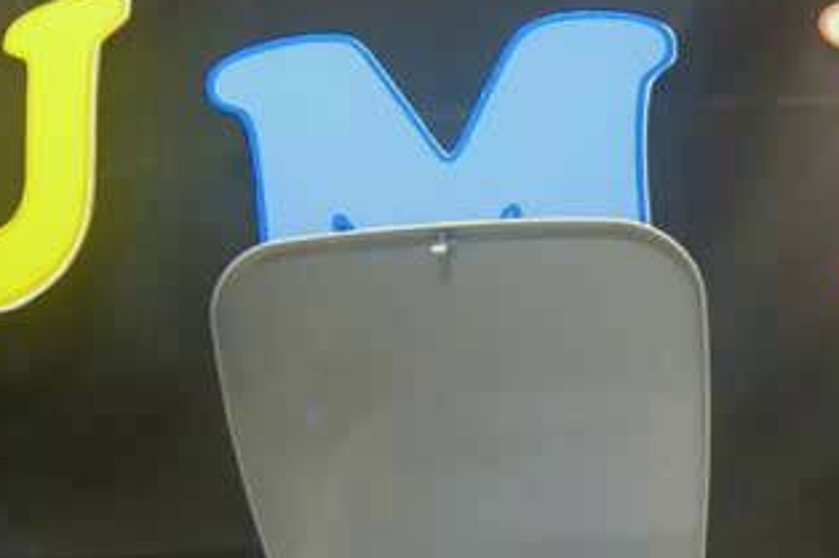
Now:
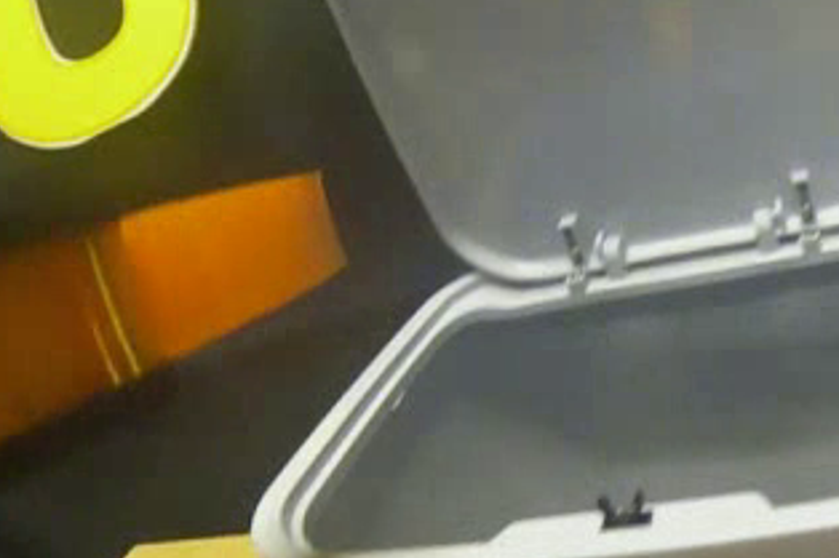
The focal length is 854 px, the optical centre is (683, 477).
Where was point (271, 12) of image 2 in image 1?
[166, 243]
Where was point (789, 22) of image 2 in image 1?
[607, 452]
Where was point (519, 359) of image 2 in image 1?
out of view
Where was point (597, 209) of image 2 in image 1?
out of view
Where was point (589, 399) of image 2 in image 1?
out of view
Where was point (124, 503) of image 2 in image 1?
out of view
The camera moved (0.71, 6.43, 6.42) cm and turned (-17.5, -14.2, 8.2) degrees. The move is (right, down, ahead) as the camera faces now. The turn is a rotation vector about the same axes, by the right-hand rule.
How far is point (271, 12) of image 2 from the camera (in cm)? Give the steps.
In image 1: (166, 243)
Lens distortion: too large to triangulate
Depth ≈ 47.7 cm
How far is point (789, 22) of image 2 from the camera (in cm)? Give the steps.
In image 1: (607, 452)
Lens distortion: too large to triangulate
Depth ≈ 25.6 cm
